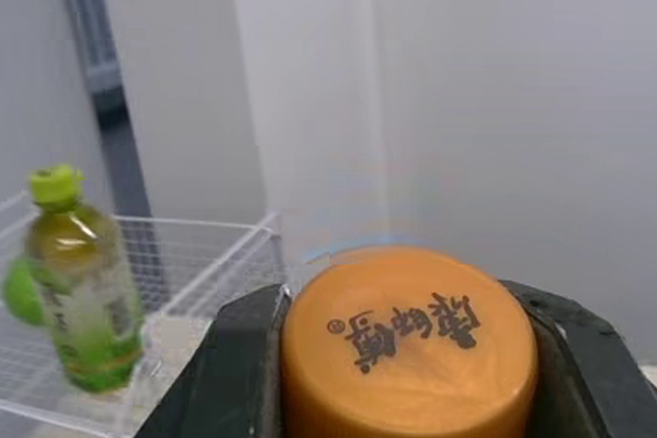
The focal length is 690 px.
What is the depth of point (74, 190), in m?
0.444
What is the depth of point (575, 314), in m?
0.080
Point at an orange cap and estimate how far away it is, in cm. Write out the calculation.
Location: (407, 386)
Endpoints: (282, 370), (527, 419)
Size in pixels = √((527 − 282)² + (419 − 370)²) = 250 px
Real size ≈ 2.7 cm
Distance from the camera = focal length × real size / size in pixels = 690 × 2.7 / 250 = 7.5 cm
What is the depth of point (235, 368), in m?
0.070
